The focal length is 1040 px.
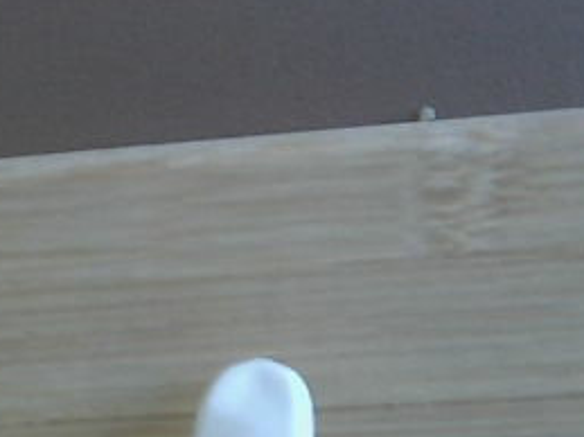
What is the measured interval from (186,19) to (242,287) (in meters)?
0.047

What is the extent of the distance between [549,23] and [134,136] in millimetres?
70

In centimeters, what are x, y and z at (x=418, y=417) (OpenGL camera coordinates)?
(1.9, -3.1, -16.5)

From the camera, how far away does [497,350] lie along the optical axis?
165 millimetres

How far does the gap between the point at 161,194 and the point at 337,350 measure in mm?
36

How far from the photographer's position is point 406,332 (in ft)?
0.537

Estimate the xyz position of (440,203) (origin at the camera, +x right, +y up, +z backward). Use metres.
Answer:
(0.022, 0.002, -0.162)

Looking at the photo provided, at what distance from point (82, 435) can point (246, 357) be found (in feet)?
0.096

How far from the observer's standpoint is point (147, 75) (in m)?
0.174

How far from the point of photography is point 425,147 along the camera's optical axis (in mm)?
161

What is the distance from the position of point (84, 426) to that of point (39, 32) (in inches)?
2.60

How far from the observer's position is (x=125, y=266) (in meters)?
0.161

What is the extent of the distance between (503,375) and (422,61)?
0.052m

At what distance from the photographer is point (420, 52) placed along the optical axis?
176 millimetres

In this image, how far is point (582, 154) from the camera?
0.532ft

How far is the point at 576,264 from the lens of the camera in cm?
16.4

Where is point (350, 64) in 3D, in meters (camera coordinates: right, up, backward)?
(0.010, 0.026, -0.175)

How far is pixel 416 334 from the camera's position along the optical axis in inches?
6.45
